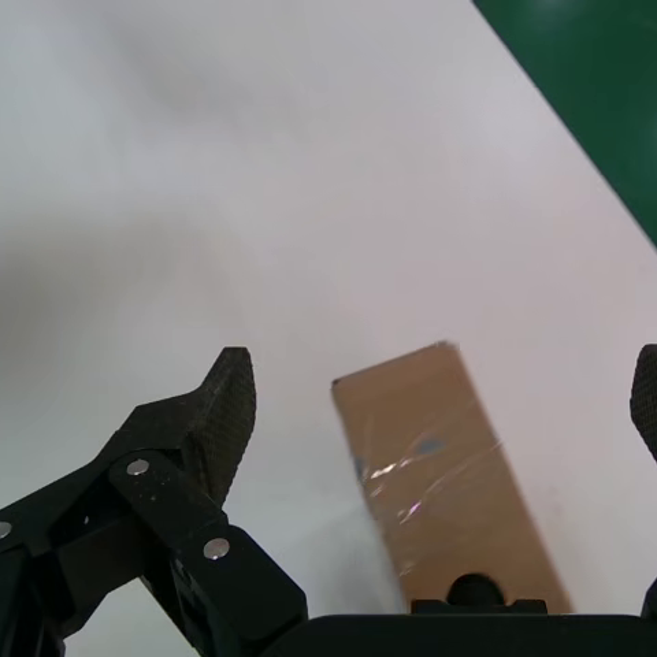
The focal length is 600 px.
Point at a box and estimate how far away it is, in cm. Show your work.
Position in the image: (441, 466)
Edge pixels: (377, 528), (510, 469)
Span in pixels = √((510 − 377)² + (528 − 469)²) = 145 px
Physical span ≈ 5.0 cm
Depth = focal length × physical span / span in pixels = 600 × 5.0 / 145 = 20.7 cm
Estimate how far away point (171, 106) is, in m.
0.619
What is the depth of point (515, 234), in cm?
55.5
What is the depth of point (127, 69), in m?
0.642
